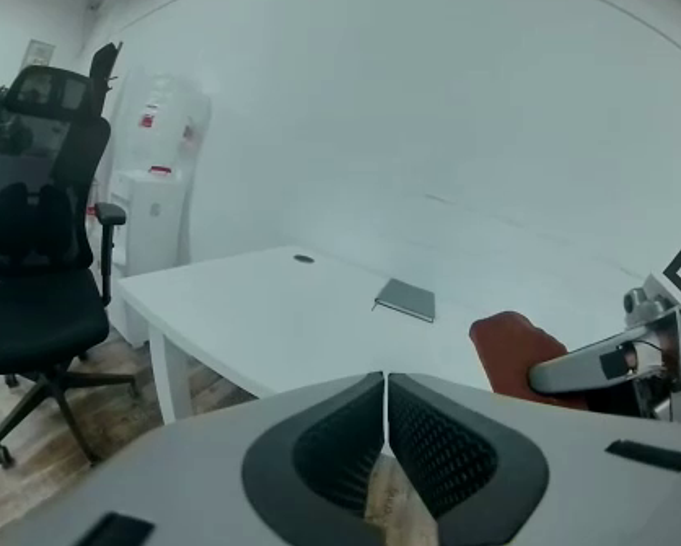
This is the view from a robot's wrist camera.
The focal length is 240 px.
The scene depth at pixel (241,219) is 1.08m.
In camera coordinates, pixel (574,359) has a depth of 0.13m.
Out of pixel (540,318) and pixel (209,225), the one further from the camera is pixel (209,225).
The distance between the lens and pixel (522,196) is 0.64m.
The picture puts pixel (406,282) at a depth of 0.83m.
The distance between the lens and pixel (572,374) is 0.13m.
